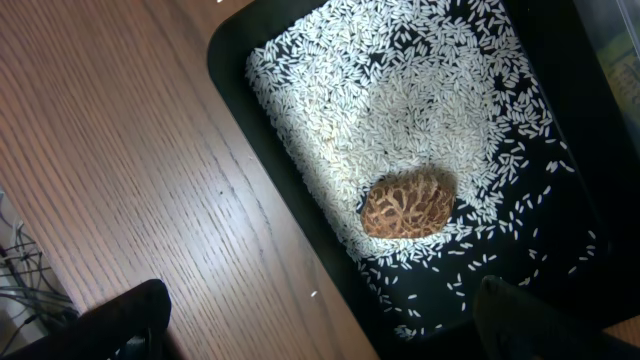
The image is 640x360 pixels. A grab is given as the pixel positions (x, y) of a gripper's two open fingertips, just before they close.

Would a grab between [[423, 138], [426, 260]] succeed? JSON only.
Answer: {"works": true}

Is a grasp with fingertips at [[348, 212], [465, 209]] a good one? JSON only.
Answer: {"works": true}

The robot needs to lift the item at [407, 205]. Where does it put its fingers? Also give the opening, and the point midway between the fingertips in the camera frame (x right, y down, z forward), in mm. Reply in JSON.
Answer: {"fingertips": [[403, 159], [408, 245]], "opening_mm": 62, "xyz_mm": [58, 16, 225]}

